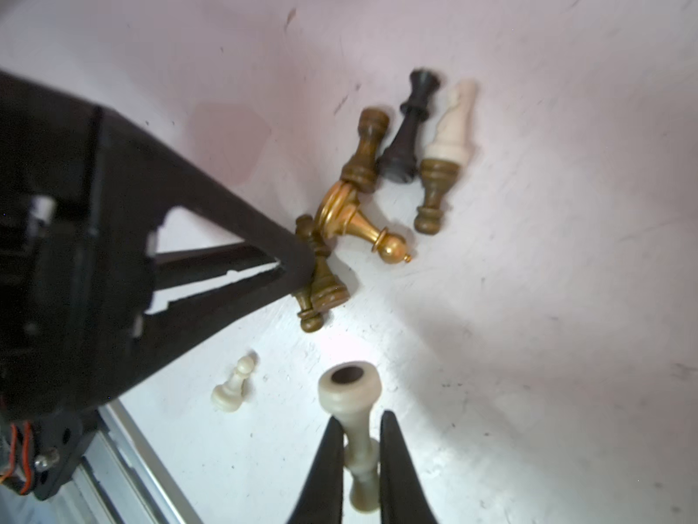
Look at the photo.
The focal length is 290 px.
the small white pawn at [234, 385] z-depth: 16 cm.
depth to pixel [556, 336]: 11 cm.
pixel [611, 327] z distance from camera: 10 cm.
pixel [435, 45] camera depth: 13 cm.
which nearer pixel [628, 138] vs pixel [74, 132]: Pixel [74, 132].
camera depth of pixel [615, 201]: 10 cm.
pixel [283, 383] z-depth: 15 cm.
